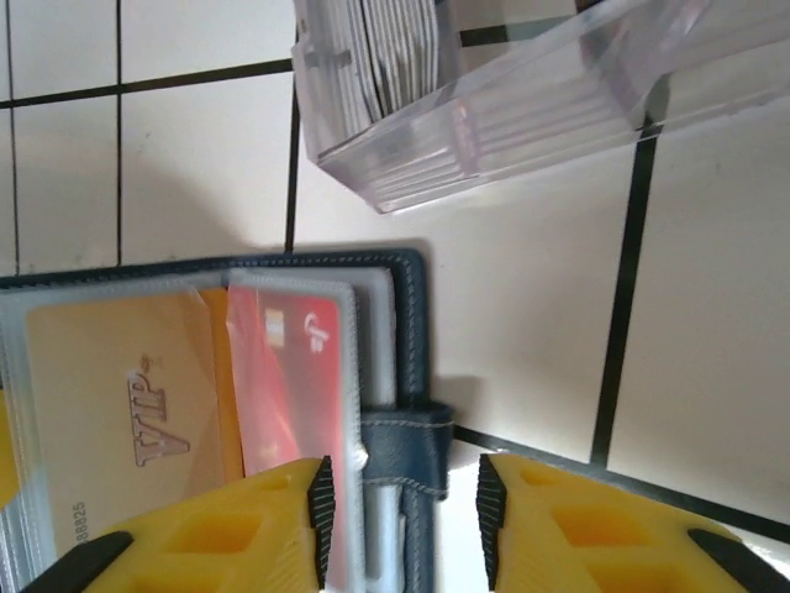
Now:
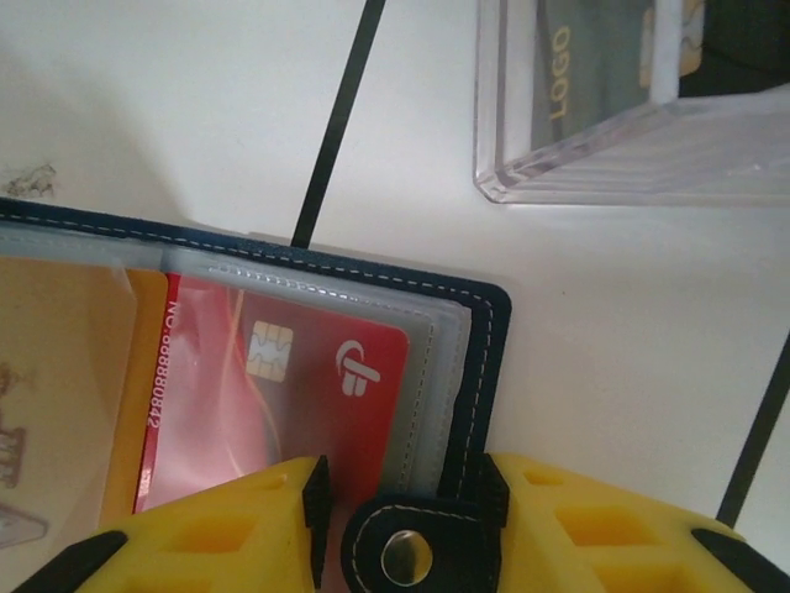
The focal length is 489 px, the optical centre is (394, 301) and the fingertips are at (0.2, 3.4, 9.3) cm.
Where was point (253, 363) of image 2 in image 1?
[269, 338]
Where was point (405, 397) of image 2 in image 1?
[344, 347]
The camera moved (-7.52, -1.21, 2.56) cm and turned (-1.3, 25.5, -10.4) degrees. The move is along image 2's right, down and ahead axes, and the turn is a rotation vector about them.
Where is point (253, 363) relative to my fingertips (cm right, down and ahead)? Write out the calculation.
Same point in image 1: (269, 338)
Lens distortion: small
Without the rotation = (269, 338) rotated by (1.3, -25.5, 10.4) degrees = (-18, 282)
Disparity in x = -18 − 253 = -271 px
Pixels from centre = -18 − 394 = -412 px
Depth = (focal length × move right − pixels from centre × move ahead) ÷ disparity = (489 × (-7.52) − (-412) × 2.56) ÷ (-271) = (-3677.28 − (-1054.72)) ÷ (-271) = -2622.56 ÷ (-271) = 9.7 cm
Right of the camera = (x − centre x) × depth ÷ focal length = (253 − 394) × 9.7 ÷ 489 = -2.8 cm
Down from the camera = (y − centre y) × depth ÷ focal length = (363 − 301) × 9.7 ÷ 489 = 1.2 cm
Offset = (right, down, depth) − fingertips = (-2.8, 1.2, 9.7) − (0.2, 3.4, 9.3) = (-3.0, -2.2, 0.4) cm
Would closing now pinch that exact spot? no
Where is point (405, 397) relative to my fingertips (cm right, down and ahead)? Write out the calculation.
Same point in image 1: (344, 347)
Lens distortion: small
Without the rotation = (344, 347) rotated by (1.3, -25.5, 10.4) degrees = (90, 309)
Disparity in x = 90 − 405 = -315 px
Pixels from centre = 90 − 394 = -304 px
Depth = (focal length × move right − pixels from centre × move ahead) ÷ disparity = (489 × (-7.52) − (-304) × 2.56) ÷ (-315) = (-3677.28 − (-778.24)) ÷ (-315) = -2899.04 ÷ (-315) = 9.2 cm
Right of the camera = (x − centre x) × depth ÷ focal length = (405 − 394) × 9.2 ÷ 489 = 0.2 cm
Down from the camera = (y − centre y) × depth ÷ focal length = (397 − 301) × 9.2 ÷ 489 = 1.8 cm
Offset = (right, down, depth) − fingertips = (0.2, 1.8, 9.2) − (0.2, 3.4, 9.3) = (0.0, -1.6, -0.1) cm
Would closing now pinch that exact spot? maybe
